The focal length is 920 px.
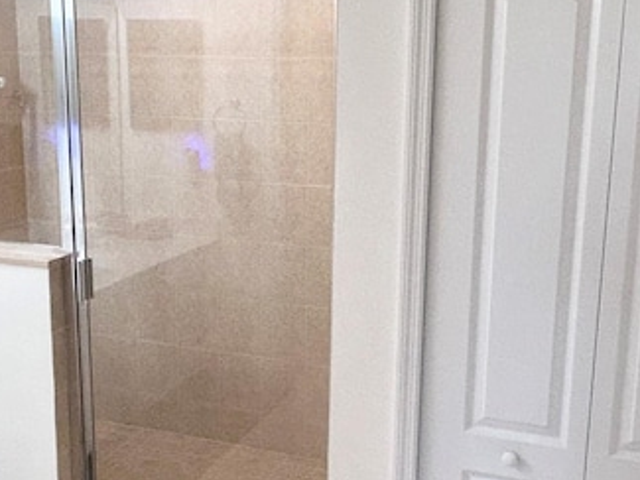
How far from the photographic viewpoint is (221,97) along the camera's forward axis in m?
3.35

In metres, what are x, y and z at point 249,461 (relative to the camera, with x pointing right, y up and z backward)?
(-0.26, -0.82, -3.37)

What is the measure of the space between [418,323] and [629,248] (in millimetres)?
473

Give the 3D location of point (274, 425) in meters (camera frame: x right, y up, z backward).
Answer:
(-0.17, -0.71, -3.45)

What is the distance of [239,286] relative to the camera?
3.45 metres

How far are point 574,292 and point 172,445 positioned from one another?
6.25 ft

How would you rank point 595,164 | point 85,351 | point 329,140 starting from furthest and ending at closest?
point 329,140, point 85,351, point 595,164

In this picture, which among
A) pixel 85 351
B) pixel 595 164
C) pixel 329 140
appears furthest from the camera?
pixel 329 140

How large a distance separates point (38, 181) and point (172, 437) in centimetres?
112

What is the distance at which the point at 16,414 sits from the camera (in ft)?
8.78

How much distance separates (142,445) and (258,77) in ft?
4.52

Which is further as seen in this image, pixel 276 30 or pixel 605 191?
pixel 276 30

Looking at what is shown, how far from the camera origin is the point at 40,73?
286 centimetres

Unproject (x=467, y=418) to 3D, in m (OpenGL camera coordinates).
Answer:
(0.33, -0.40, -2.07)

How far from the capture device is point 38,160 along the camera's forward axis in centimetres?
292

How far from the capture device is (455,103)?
1952 millimetres

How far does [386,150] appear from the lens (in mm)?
2000

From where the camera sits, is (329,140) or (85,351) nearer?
(85,351)

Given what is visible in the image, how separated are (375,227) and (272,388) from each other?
1.58 metres

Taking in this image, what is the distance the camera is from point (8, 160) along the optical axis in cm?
305

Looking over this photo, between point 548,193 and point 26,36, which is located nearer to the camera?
point 548,193

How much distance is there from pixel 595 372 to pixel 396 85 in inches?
29.3

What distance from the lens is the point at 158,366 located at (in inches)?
133
